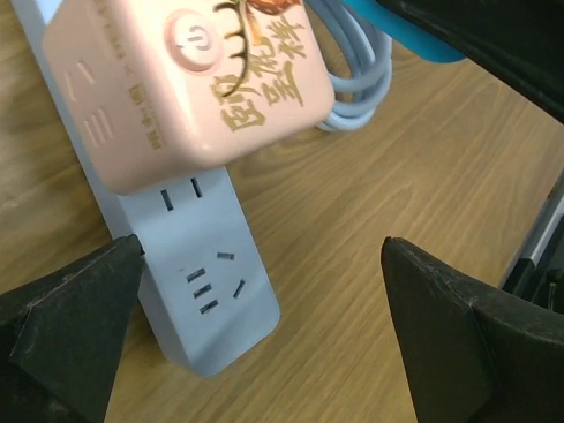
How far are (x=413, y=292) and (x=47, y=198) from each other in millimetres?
128

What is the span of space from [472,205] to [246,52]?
0.871ft

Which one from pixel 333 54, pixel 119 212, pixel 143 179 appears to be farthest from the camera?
pixel 333 54

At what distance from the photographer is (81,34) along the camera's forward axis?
0.11 metres

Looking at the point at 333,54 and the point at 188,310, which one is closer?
the point at 188,310

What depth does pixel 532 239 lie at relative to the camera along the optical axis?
380 mm

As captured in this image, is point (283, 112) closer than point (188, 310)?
Yes

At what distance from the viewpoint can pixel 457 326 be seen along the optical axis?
93 mm

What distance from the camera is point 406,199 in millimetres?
283

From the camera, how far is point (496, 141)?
35.7cm

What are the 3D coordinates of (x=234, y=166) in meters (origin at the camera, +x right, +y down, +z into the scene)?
(-0.022, -0.021, 0.209)

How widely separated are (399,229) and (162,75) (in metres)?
0.21

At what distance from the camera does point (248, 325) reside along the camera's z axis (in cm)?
17.3

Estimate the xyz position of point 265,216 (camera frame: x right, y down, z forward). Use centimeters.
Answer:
(-0.8, 0.2, 21.7)

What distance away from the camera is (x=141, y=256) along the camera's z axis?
0.496 feet

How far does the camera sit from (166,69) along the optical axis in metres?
0.10

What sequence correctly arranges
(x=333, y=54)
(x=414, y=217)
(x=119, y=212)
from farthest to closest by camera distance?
(x=414, y=217) → (x=333, y=54) → (x=119, y=212)

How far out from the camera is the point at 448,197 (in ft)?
1.02

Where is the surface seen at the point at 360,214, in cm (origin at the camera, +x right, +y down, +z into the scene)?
(4.4, 0.2, 25.7)

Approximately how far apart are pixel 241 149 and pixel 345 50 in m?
0.15

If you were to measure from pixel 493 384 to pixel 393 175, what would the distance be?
0.21m

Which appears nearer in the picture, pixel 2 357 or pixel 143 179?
pixel 2 357

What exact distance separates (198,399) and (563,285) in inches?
12.03
